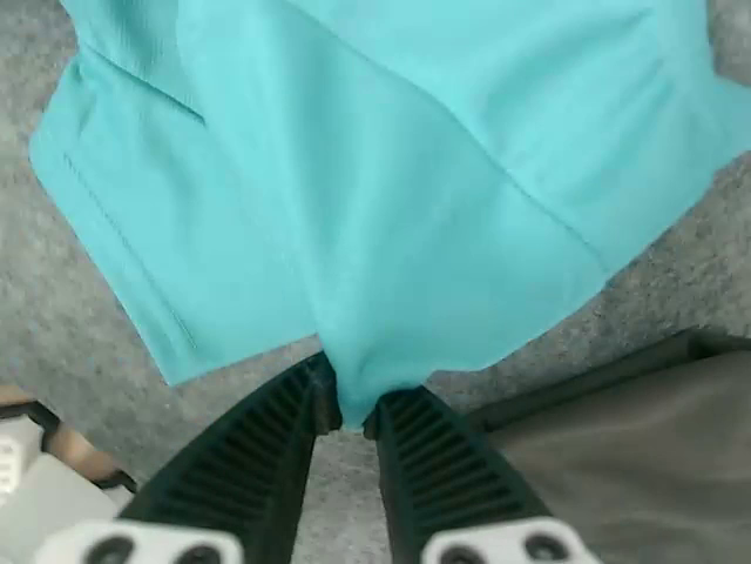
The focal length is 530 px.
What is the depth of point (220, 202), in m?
0.194
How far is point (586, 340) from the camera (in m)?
0.240
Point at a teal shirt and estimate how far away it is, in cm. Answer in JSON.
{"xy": [499, 212], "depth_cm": 18.1}
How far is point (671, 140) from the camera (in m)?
0.185
